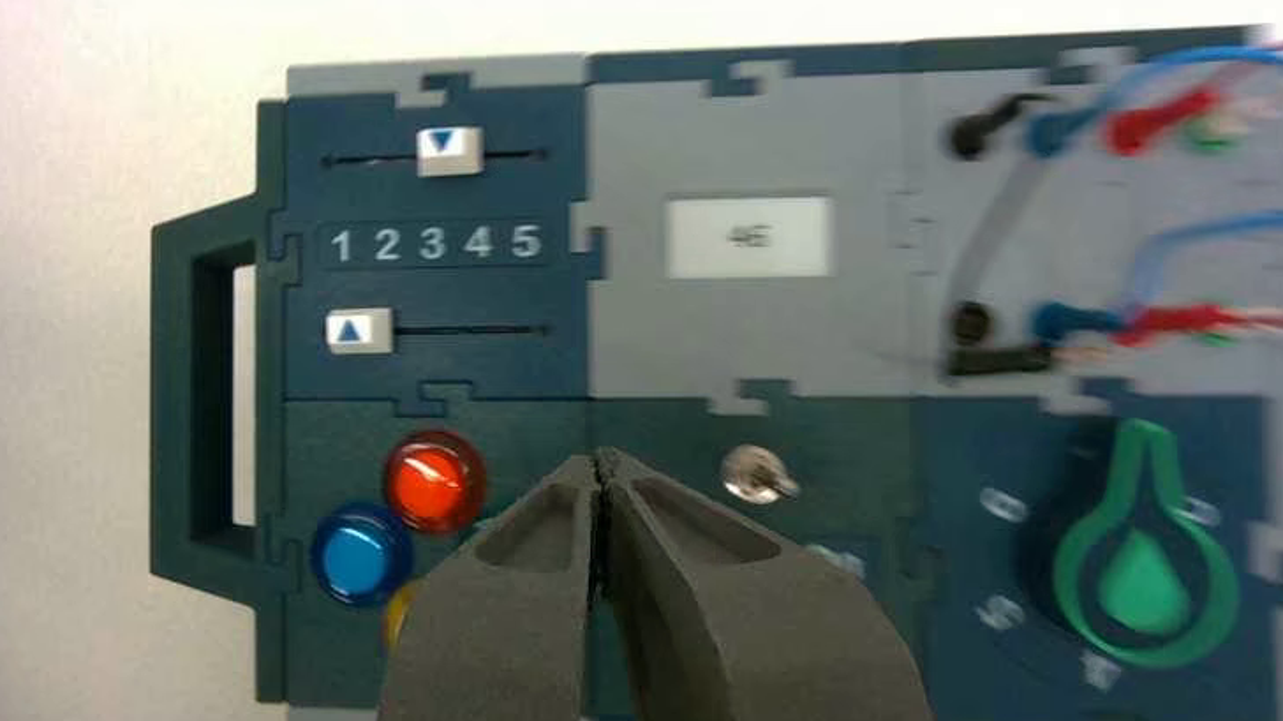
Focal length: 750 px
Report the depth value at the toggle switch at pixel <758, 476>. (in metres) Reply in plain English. That's 0.226 metres.
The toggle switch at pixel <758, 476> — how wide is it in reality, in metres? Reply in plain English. Just about 0.020 metres.
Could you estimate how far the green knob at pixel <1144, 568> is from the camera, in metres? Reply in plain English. 0.199 metres.
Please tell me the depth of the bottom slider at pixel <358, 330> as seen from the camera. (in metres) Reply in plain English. It's 0.228 metres away.
